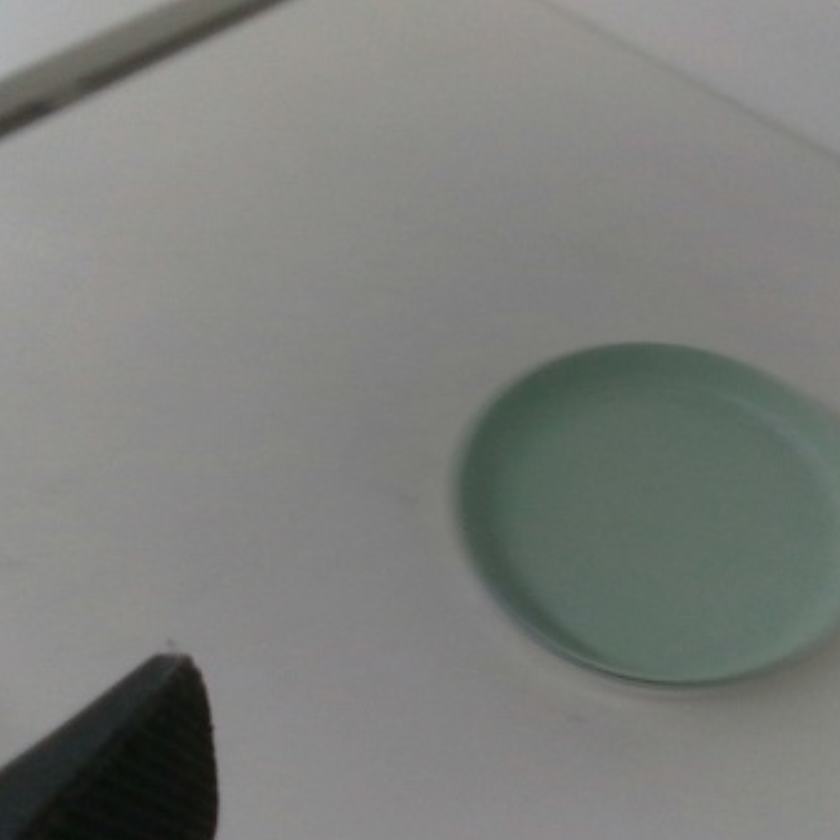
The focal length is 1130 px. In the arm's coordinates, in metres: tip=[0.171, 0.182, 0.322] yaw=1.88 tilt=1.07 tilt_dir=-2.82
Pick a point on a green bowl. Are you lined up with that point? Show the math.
Green bowl: at (671, 514)
Going straight down, the gripper lands: below the image
Error right in the image ≈ 0.066 m
Error up in the image ≈ 0.260 m
Image right, in the arm's axes = (cos(yaw), sin(yaw)) = (cos(1.88), sin(1.88)) = (-0.304, 0.953)
Image up, in the arm's axes = (-sin(yaw), cos(yaw)) = (-0.953, -0.304)
Move = error right × image right + error up × image up = 0.066 × (-0.304, 0.953) + 0.260 × (-0.953, -0.304) = (-0.268, -0.016) m
Target = tip + move = (0.171, 0.182) + (-0.268, -0.016) = (-0.097, 0.166) m
Length of the move = √((-0.268)² + (-0.016)²) = 0.268 m
Lined up (within 0.02 m)? 0.268 ≥ 0.02, so no
